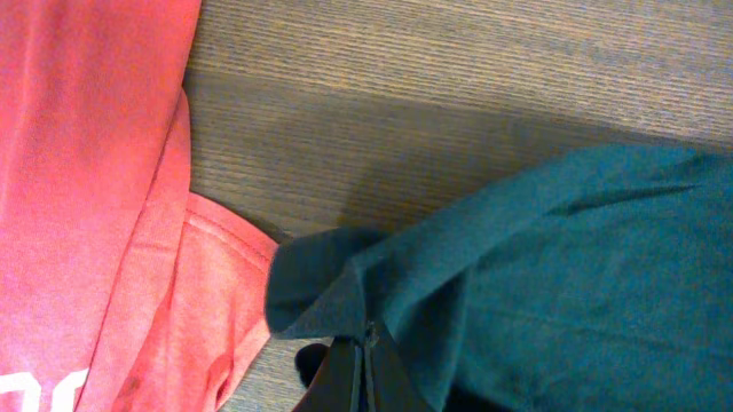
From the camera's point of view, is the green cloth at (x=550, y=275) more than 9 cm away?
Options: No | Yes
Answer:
Yes
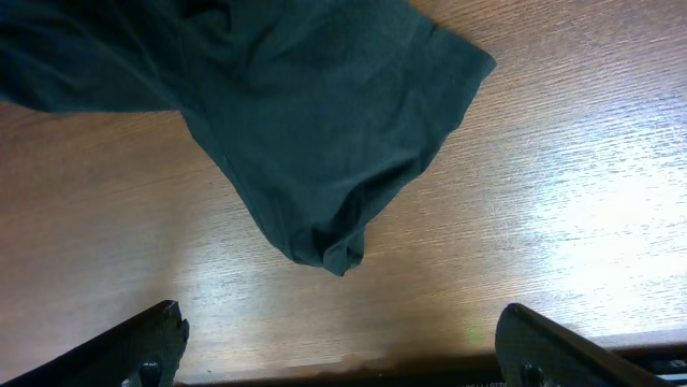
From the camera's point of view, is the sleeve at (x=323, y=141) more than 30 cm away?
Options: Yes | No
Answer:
No
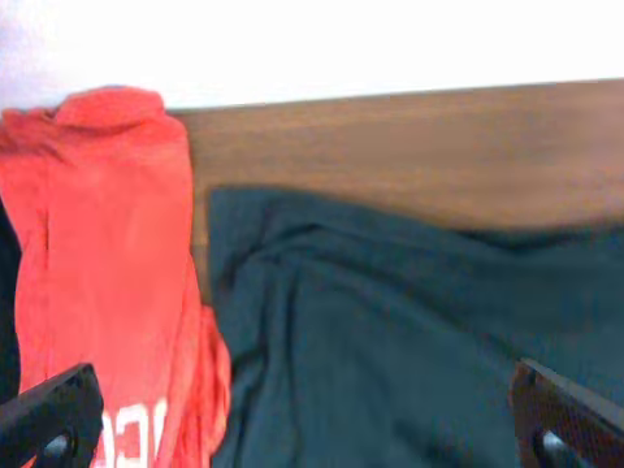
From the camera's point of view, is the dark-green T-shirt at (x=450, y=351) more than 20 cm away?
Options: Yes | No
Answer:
Yes
